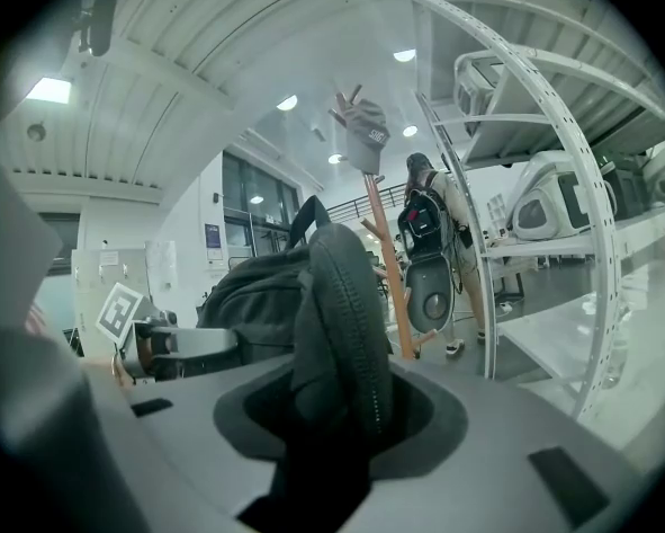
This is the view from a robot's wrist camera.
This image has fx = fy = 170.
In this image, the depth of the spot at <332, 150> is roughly 477.5 cm.
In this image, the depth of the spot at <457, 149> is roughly 408.5 cm.
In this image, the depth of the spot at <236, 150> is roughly 359.2 cm.
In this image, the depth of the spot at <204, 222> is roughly 260.0 cm.
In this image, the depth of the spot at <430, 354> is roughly 111.4 cm.
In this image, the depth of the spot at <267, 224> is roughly 452.6 cm.
